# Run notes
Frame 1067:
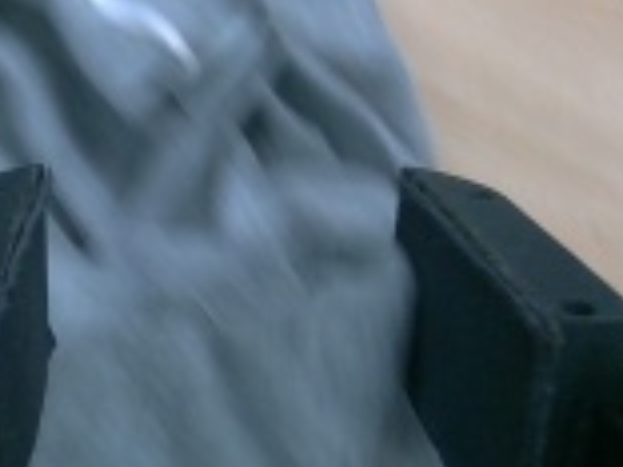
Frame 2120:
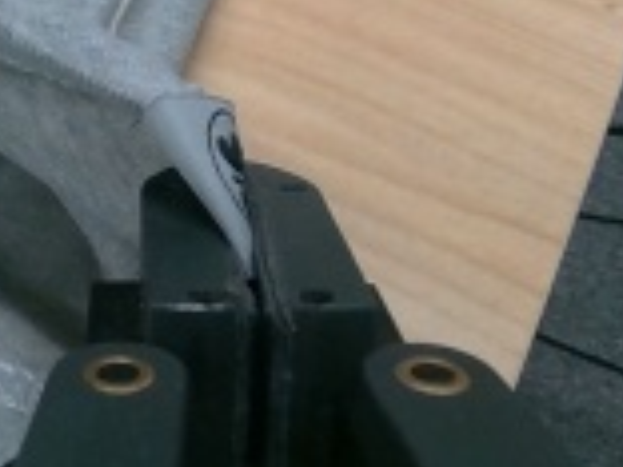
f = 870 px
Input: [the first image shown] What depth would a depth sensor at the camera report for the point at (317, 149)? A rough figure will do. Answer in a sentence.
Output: I'd say 188 millimeters.
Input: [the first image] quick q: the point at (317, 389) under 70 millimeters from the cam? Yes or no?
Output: no
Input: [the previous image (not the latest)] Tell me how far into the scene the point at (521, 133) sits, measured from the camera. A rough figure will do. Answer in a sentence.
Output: It's roughly 234 millimeters from the lens.
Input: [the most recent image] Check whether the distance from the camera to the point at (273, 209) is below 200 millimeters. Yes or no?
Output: yes
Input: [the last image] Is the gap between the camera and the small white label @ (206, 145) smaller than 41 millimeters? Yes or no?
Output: no
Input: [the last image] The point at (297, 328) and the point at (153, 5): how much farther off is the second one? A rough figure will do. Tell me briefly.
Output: Close to 124 millimeters.
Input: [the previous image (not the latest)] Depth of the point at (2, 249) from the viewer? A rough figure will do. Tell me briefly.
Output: Around 80 millimeters.
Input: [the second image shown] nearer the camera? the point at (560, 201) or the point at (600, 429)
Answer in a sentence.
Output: That would be the point at (560, 201).
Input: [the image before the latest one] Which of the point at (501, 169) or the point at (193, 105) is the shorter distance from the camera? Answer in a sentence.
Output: The point at (193, 105) is the nearer one.
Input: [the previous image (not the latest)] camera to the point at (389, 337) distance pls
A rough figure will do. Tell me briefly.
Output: 107 millimeters, roughly.
